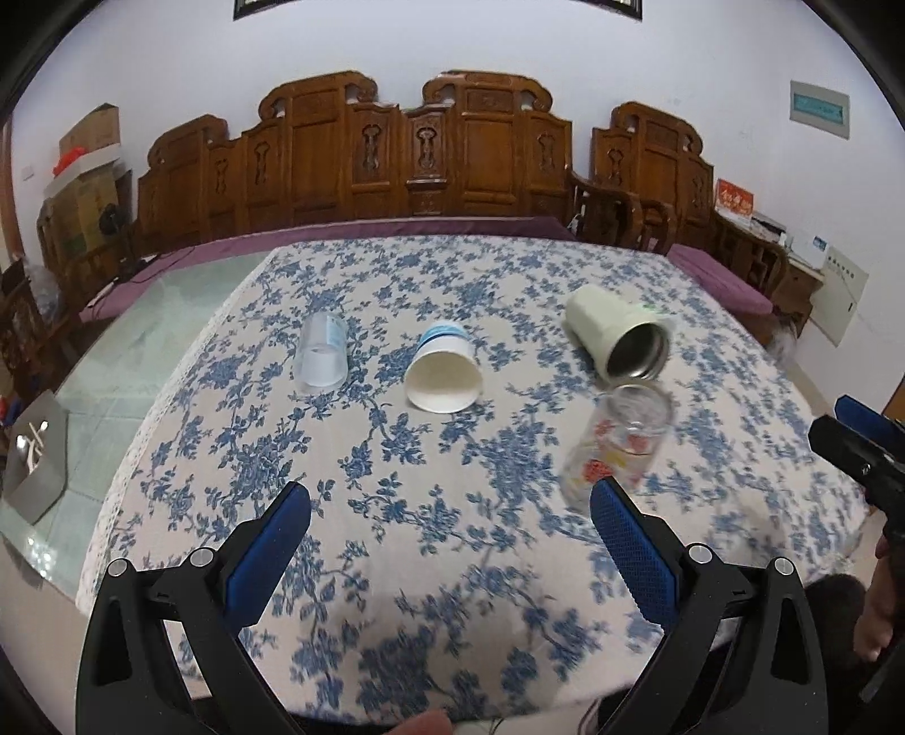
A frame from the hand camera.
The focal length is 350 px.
Question: Tell me which of the paper cup and the table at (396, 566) sits nearer to the lens.
Answer: The table

Question: the paper cup, width
[cm]
Answer: About 7 centimetres

Question: Depth of the cream steel-lined tumbler from the viewer? [cm]
Answer: About 32 centimetres

